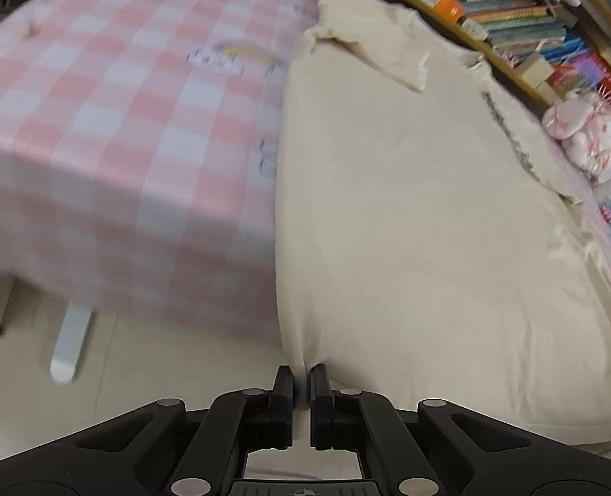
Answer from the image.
the spot at (154, 272) distance from viewpoint: 8.7 inches
the spot at (335, 172) depth (from camera): 9.0 inches
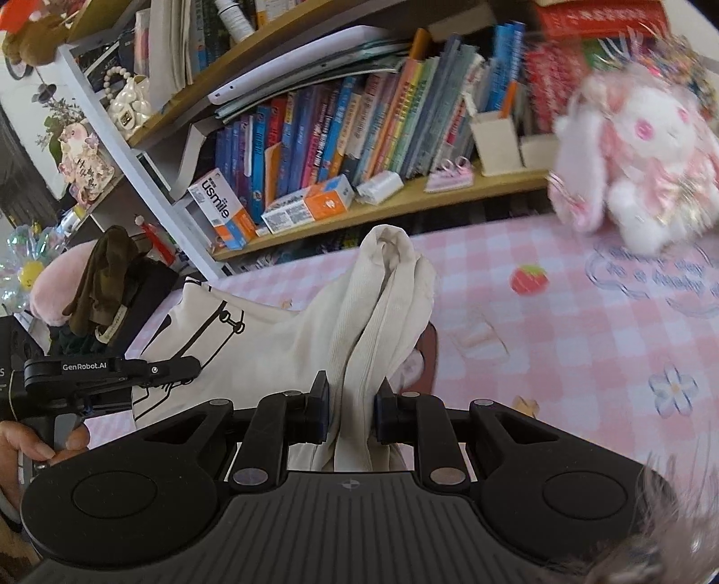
the spot at (138, 348) distance from viewpoint: 23.4 inches
the spot at (112, 281) depth (from camera): 23.0 inches
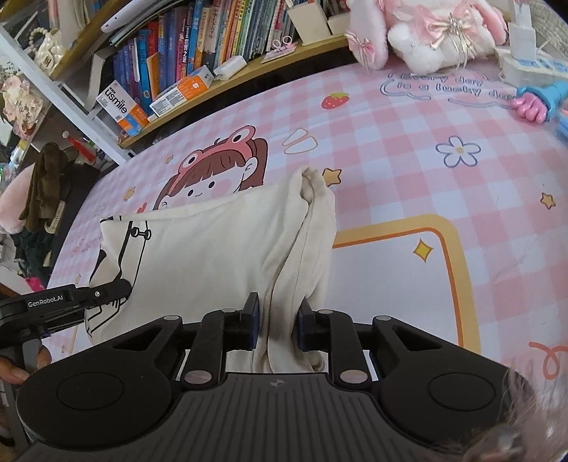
the spot at (501, 252) distance from viewpoint: 5.1 inches
the spot at (171, 83) depth (from camera): 19.2 inches
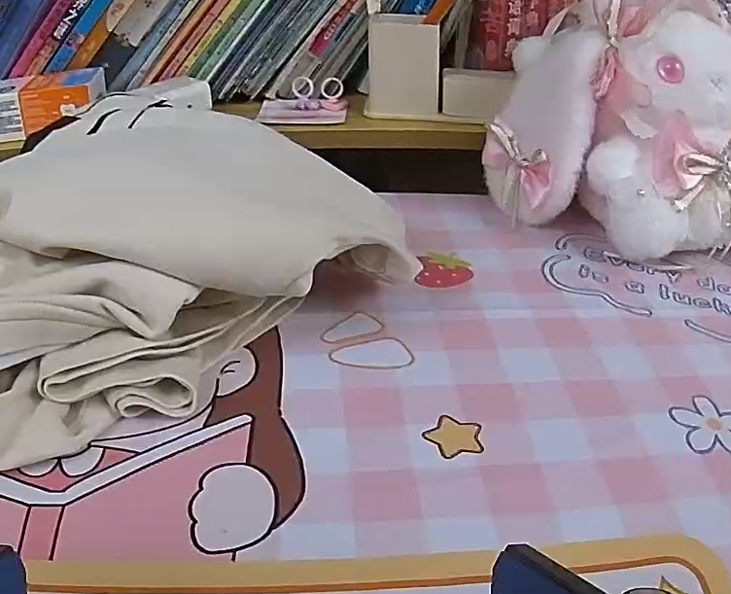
the spot at (602, 2) distance from viewpoint: 16.9 inches
the spot at (694, 134) depth (from camera): 15.9 inches
